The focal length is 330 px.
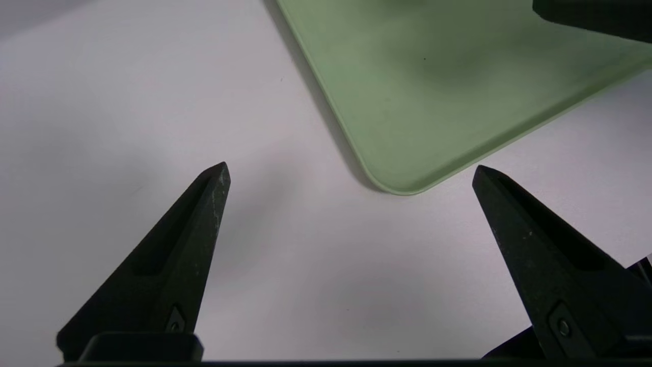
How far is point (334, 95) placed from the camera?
0.790 feet

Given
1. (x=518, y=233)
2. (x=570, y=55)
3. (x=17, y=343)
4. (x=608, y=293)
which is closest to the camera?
(x=608, y=293)

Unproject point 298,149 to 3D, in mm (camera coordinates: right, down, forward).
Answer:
(-19, -27, 240)

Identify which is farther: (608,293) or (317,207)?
(317,207)

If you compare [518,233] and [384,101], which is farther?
[384,101]

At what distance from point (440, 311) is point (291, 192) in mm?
147

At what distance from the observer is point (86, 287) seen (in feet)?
0.736

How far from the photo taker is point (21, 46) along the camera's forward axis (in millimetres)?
220

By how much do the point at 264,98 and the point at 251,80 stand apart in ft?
0.051

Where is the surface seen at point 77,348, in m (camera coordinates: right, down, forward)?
(-0.046, 0.030, 0.061)

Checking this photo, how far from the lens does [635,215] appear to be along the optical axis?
0.271 m

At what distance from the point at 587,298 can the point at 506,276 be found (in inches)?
8.42

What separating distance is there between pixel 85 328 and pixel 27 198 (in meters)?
0.222

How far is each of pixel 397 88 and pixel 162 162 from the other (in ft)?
0.587

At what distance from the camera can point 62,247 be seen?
8.77 inches

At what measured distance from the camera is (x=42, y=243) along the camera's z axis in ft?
0.726

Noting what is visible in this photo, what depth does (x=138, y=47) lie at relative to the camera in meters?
0.228

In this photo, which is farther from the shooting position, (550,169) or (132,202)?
(550,169)

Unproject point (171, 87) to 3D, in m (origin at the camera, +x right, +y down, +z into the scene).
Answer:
(-0.109, -0.069, 0.230)

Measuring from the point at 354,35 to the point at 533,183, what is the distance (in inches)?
7.19

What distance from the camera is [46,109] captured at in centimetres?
22.1

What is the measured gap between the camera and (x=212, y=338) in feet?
0.767

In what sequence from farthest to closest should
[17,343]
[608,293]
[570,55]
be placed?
1. [570,55]
2. [17,343]
3. [608,293]
